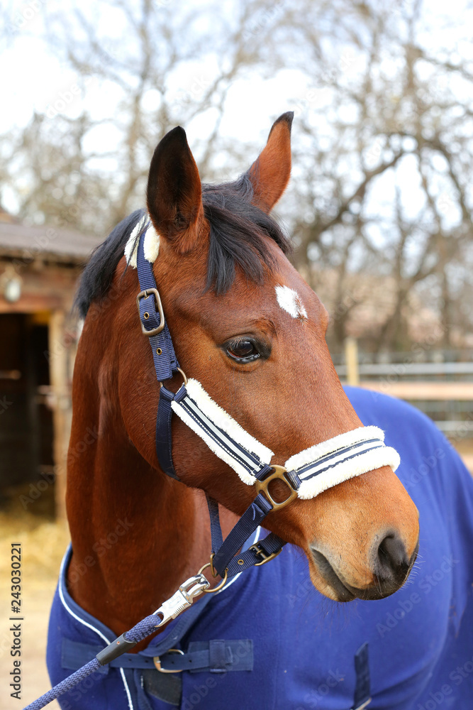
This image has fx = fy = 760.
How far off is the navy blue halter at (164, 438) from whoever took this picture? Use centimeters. About 96.1 cm.
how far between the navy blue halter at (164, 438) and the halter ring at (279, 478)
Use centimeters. Roughly 15.7 cm.
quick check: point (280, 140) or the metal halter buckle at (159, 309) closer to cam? Looks like the metal halter buckle at (159, 309).
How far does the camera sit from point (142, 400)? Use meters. It's roughly 0.990 m from the lens.
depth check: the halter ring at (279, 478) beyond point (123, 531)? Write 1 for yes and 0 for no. 0
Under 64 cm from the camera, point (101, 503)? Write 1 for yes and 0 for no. 0
